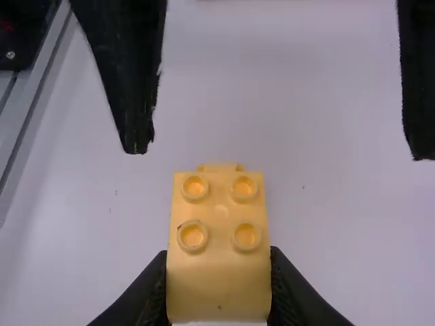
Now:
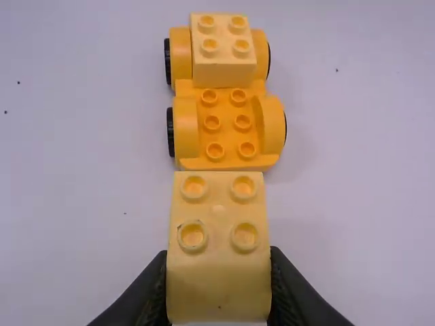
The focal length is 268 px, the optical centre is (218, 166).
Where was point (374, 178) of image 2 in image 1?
[312, 268]
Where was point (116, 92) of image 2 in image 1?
[165, 200]
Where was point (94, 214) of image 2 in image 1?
hidden
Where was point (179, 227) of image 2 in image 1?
moved
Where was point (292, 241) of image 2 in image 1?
hidden
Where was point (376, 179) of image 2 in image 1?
[313, 269]
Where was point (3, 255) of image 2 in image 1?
[106, 287]
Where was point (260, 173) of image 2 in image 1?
moved
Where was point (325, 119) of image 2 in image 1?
[287, 224]
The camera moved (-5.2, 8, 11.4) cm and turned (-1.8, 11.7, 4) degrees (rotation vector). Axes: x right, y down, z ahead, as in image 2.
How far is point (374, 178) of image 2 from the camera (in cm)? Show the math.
Same point in image 1: (312, 268)
Lens distortion: small
With the camera's turn undone = (312, 268) rotated by (1.8, -11.7, -4) degrees = (259, 249)
Parallax in x = 259 − 374 = -115 px
Pixels from centre = 259 − 218 = 41 px
Depth = (focal length × move right − pixels from centre × move ahead) ÷ parallax = (268 × (-5.2) − 41 × 11.4) ÷ (-115) = (-1393.6 − 467.4) ÷ (-115) = -1861 ÷ (-115) = 16.2 cm
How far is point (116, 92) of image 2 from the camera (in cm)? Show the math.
Same point in image 1: (165, 200)
Lens distortion: small
With the camera's turn undone = (165, 200) rotated by (1.8, -11.7, -4) degrees = (108, 199)
Parallax in y = 199 − 92 = 107 px
Pixels from centre = 199 − 166 = 33 px
Depth = (focal length × move down − pixels from centre × move ahead) ÷ parallax = (268 × 8 − 33 × 11.4) ÷ 107 = (2144 − 376.2) ÷ 107 = 1767.8 ÷ 107 = 16.5 cm
